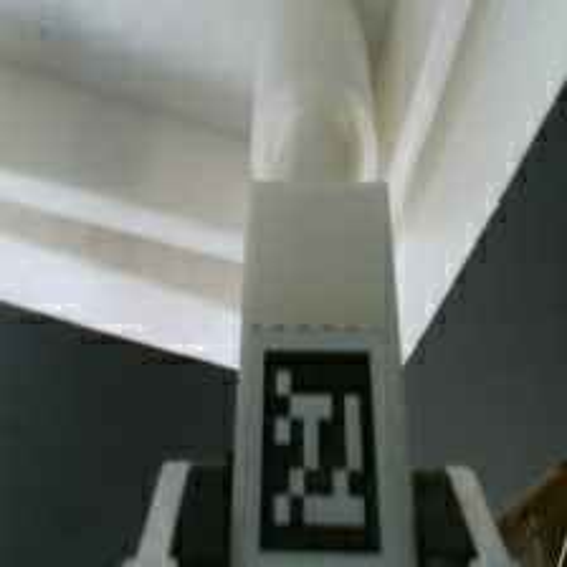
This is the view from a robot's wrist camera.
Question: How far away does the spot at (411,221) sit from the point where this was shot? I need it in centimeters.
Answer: 11.6 cm

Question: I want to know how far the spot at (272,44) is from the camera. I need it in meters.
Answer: 0.107 m

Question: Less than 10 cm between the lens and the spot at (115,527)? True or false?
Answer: False

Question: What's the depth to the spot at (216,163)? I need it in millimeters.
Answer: 129 mm

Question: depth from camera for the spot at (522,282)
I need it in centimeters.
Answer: 17.0 cm

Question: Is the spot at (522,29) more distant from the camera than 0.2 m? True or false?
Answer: False

